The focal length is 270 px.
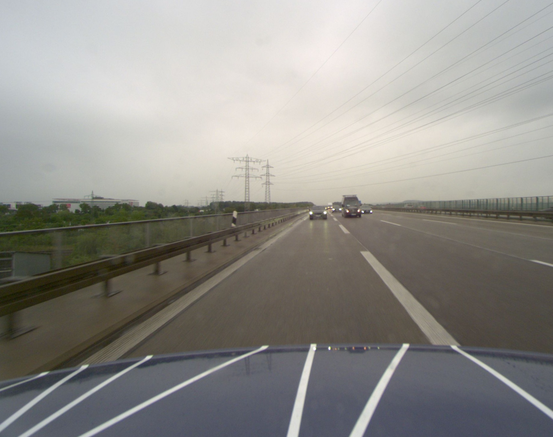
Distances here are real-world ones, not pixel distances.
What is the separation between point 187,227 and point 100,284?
508cm

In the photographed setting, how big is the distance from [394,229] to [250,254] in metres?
11.2

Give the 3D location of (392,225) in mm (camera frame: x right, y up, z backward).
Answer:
(8733, -570, -19443)

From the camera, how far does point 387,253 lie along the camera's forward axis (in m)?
9.04

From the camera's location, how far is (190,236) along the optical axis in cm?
957

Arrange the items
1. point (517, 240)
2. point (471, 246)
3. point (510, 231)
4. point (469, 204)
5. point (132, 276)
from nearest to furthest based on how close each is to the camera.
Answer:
point (132, 276)
point (471, 246)
point (517, 240)
point (510, 231)
point (469, 204)

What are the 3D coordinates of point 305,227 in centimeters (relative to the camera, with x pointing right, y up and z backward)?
(219, -66, -1967)

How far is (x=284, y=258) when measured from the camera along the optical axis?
28.8 feet

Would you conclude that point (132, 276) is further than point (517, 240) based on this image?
No

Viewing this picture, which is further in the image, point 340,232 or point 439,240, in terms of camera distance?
point 340,232

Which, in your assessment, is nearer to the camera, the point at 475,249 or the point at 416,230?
the point at 475,249

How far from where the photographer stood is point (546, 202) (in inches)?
1435

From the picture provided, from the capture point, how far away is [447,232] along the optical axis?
46.0ft

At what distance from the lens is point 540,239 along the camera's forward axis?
404 inches

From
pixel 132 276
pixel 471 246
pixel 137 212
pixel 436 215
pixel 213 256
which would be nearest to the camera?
pixel 132 276

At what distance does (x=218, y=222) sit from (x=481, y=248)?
1021 centimetres

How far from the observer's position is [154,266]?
5.44 meters

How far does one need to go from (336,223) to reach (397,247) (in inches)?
534

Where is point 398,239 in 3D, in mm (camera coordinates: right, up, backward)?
(5781, -1003, -12320)

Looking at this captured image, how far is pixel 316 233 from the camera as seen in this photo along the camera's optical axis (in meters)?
16.4

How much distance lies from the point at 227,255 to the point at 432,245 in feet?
26.1

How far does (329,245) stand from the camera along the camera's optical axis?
1143cm

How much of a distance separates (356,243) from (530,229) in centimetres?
1118
